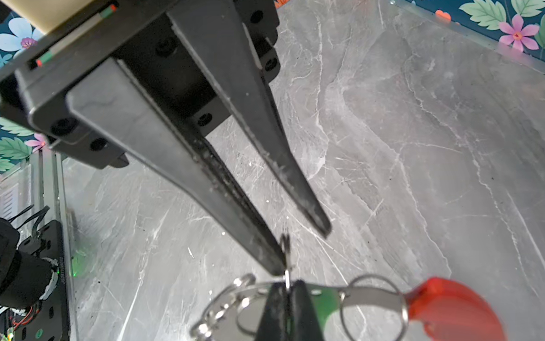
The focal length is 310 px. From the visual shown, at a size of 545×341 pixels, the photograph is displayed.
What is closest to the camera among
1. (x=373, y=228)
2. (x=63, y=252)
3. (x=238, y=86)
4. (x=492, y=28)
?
(x=238, y=86)

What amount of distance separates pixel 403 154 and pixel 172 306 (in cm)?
35.8

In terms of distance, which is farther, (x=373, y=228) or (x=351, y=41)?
(x=351, y=41)

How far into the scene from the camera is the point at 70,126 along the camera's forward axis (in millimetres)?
106

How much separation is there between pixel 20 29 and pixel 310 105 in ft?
1.762

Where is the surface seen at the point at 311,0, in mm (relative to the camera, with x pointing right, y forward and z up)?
(92, 668, 368)

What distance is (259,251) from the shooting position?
0.111m

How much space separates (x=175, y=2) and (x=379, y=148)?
0.390 m

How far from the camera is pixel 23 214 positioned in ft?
1.999

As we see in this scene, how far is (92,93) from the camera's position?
0.095 meters

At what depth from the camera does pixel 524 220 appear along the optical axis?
343mm

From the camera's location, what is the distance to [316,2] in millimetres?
656

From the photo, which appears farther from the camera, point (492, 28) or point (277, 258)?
point (492, 28)

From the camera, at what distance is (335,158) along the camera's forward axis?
45.4 cm

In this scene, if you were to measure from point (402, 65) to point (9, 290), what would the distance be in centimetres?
64.6

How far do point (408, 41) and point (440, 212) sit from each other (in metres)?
0.297

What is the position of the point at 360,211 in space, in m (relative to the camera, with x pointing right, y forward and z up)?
(0.115, 0.407, -0.046)

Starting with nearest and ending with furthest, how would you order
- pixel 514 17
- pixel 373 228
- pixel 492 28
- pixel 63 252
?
pixel 373 228 < pixel 514 17 < pixel 492 28 < pixel 63 252

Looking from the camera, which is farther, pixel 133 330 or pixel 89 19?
pixel 133 330

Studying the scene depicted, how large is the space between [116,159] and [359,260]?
318 mm

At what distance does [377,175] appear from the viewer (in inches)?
16.57

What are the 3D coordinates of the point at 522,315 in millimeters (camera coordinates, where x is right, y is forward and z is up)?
(238, 310, -127)

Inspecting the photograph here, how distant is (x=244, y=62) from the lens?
101 millimetres
